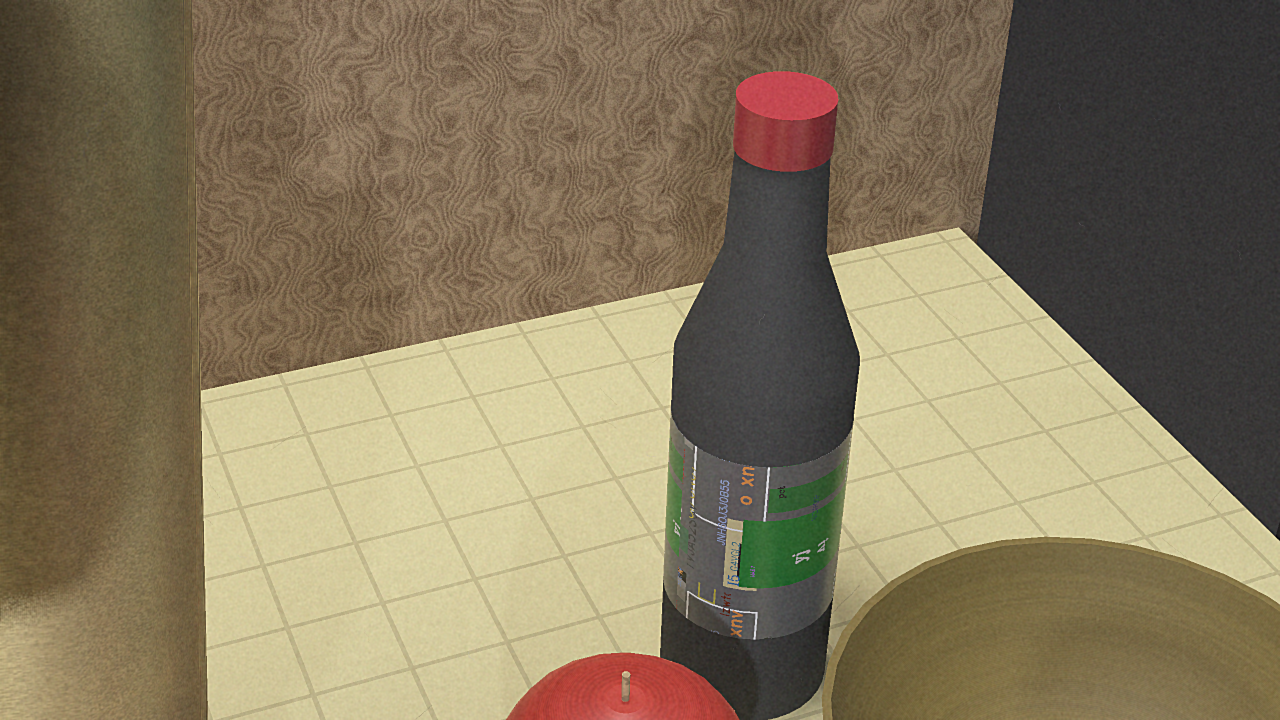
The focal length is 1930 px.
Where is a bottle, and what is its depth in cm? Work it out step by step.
Position in the image: (762, 418)
Edges: (672, 390), (855, 400)
Apparent size = √((855 − 672)² + (400 − 390)²) = 183 px
Real size ≈ 5.8 cm
Distance from the camera = focal length × real size / apparent size = 1930 × 5.8 / 183 = 61.2 cm
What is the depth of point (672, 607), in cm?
66.7
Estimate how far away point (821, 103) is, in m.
0.561
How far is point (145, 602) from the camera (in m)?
0.375
